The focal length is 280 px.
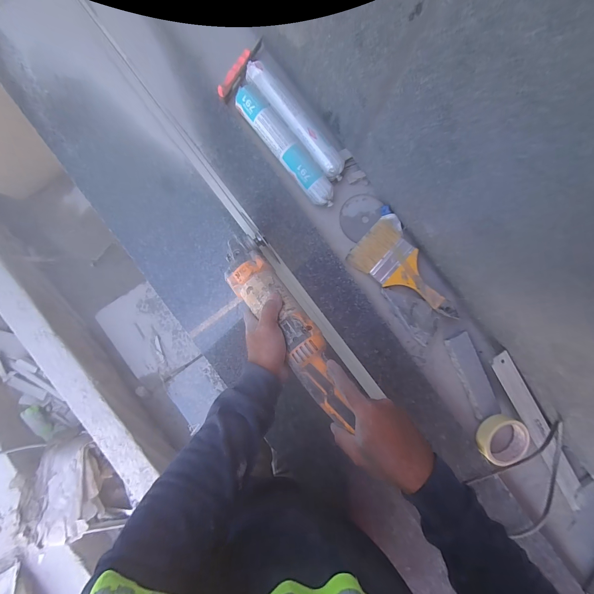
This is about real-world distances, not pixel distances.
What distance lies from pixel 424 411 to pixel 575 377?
0.229m

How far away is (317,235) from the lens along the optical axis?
53.6cm

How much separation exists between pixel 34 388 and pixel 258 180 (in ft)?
4.413

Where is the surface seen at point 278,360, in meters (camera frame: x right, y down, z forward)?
(-0.024, 0.084, 0.373)

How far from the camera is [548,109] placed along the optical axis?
259mm

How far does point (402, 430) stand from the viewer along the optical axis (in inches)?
12.72

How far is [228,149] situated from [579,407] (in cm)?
75.6

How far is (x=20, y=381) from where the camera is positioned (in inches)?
45.76

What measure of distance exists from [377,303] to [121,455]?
1.048 m

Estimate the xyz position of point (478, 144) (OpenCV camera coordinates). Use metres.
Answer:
(0.217, -0.182, 0.339)

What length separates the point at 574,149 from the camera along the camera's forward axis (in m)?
0.260

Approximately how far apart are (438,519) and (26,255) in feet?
4.982

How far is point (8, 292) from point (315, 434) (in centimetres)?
121.2

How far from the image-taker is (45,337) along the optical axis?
1015mm

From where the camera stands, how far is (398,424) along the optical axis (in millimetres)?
326

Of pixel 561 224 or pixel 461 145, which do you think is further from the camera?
pixel 461 145

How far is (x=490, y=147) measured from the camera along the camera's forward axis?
32.5 cm

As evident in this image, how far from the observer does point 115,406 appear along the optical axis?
112.4cm

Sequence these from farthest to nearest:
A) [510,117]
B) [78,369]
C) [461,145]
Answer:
[78,369]
[461,145]
[510,117]

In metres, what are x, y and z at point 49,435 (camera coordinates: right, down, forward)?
(-1.016, 0.568, 1.160)

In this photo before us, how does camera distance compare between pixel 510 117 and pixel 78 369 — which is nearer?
pixel 510 117

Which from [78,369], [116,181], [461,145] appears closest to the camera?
[461,145]

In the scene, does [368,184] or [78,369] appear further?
[78,369]
